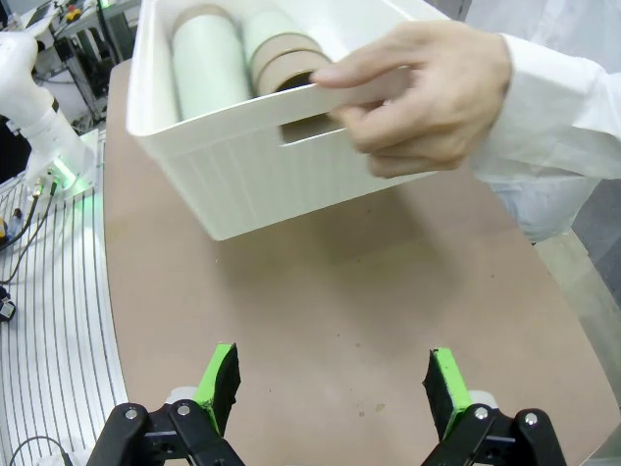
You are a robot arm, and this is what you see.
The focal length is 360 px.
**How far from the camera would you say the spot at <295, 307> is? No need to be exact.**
0.44 m

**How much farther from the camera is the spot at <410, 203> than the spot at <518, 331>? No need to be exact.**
0.12 m

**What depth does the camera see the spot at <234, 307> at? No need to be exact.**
0.44 m

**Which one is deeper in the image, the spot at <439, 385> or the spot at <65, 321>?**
the spot at <65, 321>

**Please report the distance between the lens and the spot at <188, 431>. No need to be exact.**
0.08 m

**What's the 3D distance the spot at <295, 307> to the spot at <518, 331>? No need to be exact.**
0.29 m

